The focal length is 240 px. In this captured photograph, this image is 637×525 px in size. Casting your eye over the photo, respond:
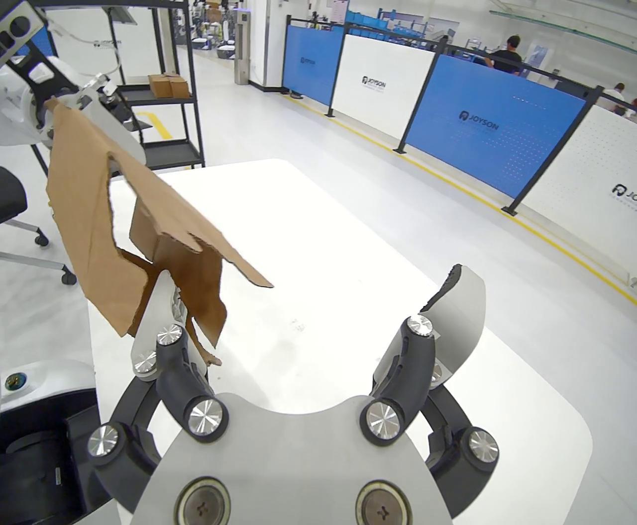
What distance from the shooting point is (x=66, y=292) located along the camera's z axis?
1089mm

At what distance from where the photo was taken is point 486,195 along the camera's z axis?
2.351 m

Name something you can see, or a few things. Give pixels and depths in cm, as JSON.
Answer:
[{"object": "black shelf rack", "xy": [164, 100], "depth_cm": 127.0}]

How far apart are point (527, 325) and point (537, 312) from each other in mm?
171

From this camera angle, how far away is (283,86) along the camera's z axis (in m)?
4.069

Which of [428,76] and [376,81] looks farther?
[376,81]

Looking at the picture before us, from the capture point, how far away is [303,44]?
3.375 m

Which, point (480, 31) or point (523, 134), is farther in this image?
point (480, 31)

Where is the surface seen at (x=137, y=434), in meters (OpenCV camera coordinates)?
(-0.051, 0.053, 0.072)

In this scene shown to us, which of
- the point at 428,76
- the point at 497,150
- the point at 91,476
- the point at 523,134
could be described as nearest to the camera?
the point at 91,476

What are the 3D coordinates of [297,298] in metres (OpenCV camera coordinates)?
(-0.013, 0.070, 0.438)

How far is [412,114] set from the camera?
2.618 meters

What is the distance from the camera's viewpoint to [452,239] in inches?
68.92

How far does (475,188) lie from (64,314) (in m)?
3.342

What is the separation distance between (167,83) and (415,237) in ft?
5.986

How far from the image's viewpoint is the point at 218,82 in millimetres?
4160

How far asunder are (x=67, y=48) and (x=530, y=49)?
6.188 meters

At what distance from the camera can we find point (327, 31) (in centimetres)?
301.9
